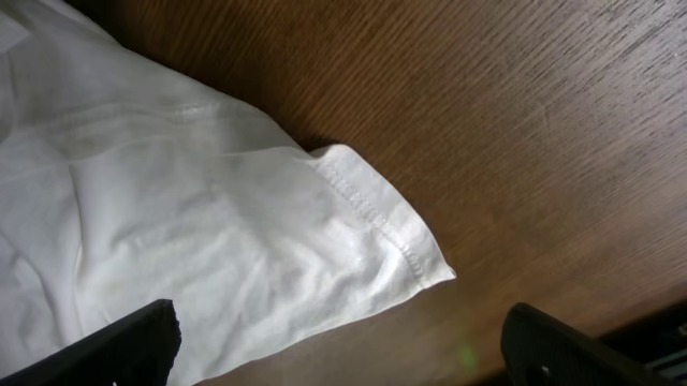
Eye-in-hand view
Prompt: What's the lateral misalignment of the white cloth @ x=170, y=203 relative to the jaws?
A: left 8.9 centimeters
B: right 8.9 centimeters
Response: A

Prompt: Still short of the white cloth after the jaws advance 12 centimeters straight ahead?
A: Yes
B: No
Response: B

